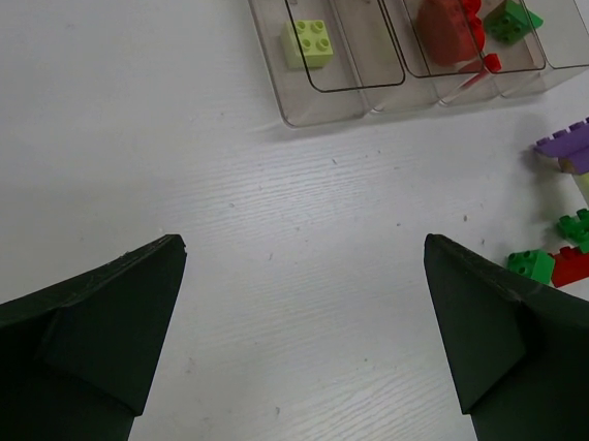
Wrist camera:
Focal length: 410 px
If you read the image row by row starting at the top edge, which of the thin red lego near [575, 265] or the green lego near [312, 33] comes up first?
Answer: The green lego.
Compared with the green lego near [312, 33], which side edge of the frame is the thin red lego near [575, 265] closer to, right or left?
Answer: Right.
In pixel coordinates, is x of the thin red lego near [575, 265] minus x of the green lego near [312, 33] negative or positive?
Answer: Positive.
